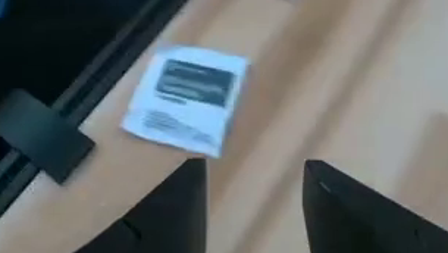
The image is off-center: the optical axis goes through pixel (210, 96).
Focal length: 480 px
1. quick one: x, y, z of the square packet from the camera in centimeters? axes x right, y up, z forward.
-1.3, -0.1, 24.1
